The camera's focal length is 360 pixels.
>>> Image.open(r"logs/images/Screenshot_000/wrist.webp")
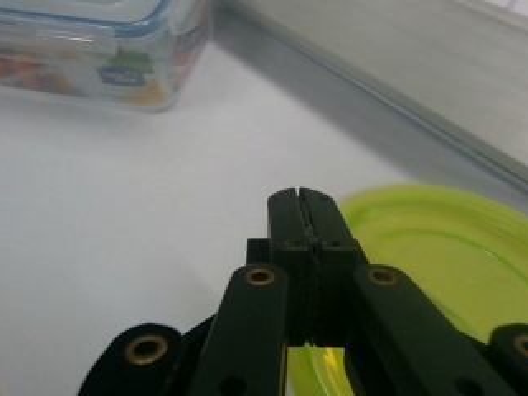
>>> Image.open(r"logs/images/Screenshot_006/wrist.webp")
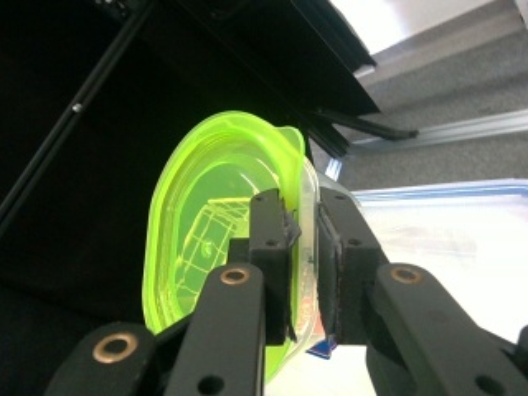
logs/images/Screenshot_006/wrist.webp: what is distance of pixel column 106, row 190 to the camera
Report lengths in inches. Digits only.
44.7
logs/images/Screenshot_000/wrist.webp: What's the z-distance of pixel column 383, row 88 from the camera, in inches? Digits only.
9.7
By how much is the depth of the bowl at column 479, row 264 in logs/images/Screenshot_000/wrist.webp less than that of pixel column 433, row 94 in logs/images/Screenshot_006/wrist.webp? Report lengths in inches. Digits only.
49.5
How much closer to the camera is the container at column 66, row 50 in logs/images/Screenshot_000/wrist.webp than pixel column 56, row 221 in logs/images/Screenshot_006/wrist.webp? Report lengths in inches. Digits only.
33.0
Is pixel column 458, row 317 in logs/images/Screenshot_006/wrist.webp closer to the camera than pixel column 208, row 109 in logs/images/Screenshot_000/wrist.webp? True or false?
True.
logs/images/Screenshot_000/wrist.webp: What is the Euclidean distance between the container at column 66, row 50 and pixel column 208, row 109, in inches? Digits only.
3.7
